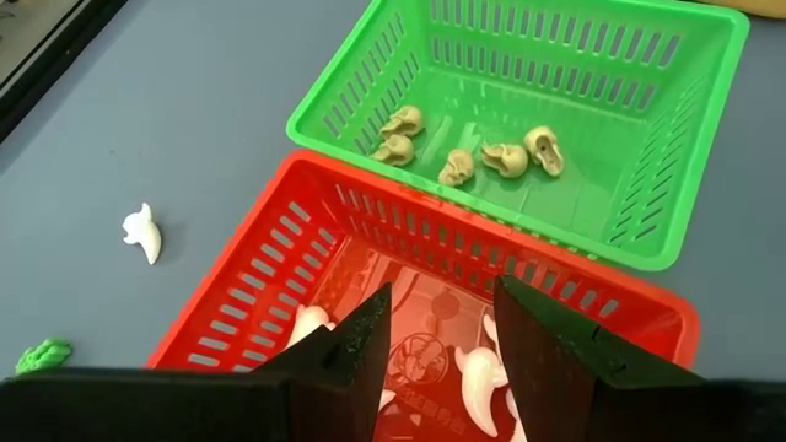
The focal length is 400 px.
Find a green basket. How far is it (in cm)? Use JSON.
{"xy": [607, 69], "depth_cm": 19.1}
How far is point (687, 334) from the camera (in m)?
0.12
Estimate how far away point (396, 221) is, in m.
0.17
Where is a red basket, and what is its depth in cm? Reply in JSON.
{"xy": [342, 232], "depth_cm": 20.5}
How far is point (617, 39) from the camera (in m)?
0.18
